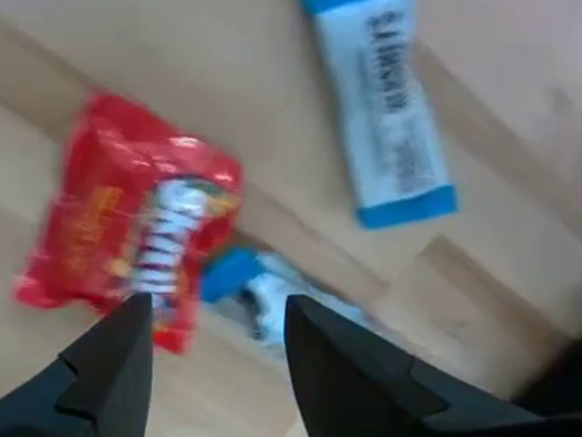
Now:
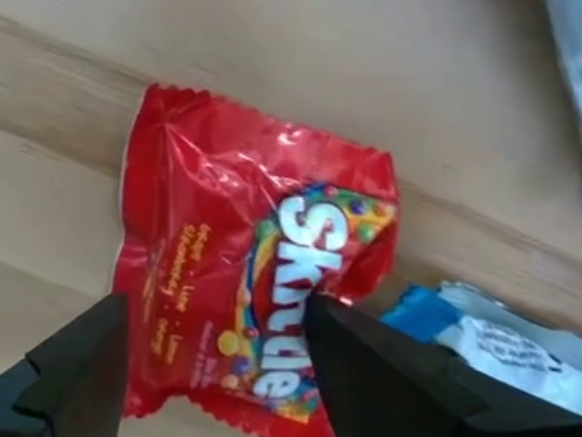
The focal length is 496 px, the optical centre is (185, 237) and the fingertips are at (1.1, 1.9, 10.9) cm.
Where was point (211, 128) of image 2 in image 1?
[132, 126]
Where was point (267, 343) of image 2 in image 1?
[145, 272]
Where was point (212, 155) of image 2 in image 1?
[128, 143]
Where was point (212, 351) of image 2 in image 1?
[109, 271]
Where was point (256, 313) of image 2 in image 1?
[142, 251]
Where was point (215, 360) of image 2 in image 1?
[109, 278]
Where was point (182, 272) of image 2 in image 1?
[97, 217]
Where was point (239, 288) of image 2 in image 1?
[132, 233]
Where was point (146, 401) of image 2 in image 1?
[57, 299]
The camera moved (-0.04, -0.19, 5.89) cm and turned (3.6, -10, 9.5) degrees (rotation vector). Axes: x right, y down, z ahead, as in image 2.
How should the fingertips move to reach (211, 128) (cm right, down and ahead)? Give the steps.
Match in image 1: (132, 126)
Lens distortion: small
Without the rotation = (132, 126) rotated by (-3.6, 10, -9.5) degrees = (204, 162)
Shift in y = 162 - 128 = 34 px
Pixels from centre = 162 - 237 = -75 px
Depth = (focal length · move down - pixels from centre · move ahead) / shift = (496 · (-0.19) - (-75) · 5.89) / 34 = (-94.24 - (-441.75)) / 34 = 347.51 / 34 = 10.2 cm
Right of the camera = (x - centre x) · depth / focal length = (211 - 185) · 10.2 / 496 = 0.5 cm
Down from the camera = (y - centre y) · depth / focal length = (128 - 237) · 10.2 / 496 = -2.2 cm
Offset = (right, down, depth) - fingertips = (0.5, -2.2, 10.2) - (1.1, 1.9, 10.9) = (-0.6, -4.1, -0.7) cm
Between the fingers? no
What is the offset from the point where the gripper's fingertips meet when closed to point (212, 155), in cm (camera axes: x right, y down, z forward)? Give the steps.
Match in image 1: (128, 143)
Lens distortion: small
Without the rotation = (128, 143) rotated by (-3.6, 10, -9.5) degrees = (203, 179)
Shift in y = 179 - 155 = 24 px
Pixels from centre = 179 - 237 = -58 px
Depth = (focal length · move down - pixels from centre · move ahead) / shift = (496 · (-0.19) - (-58) · 5.89) / 24 = (-94.24 - (-341.62)) / 24 = 247.38 / 24 = 10.3 cm
Right of the camera = (x - centre x) · depth / focal length = (212 - 185) · 10.3 / 496 = 0.6 cm
Down from the camera = (y - centre y) · depth / focal length = (155 - 237) · 10.3 / 496 = -1.7 cm
Offset = (right, down, depth) - fingertips = (0.6, -1.7, 10.3) - (1.1, 1.9, 10.9) = (-0.5, -3.6, -0.6) cm
Between the fingers? no
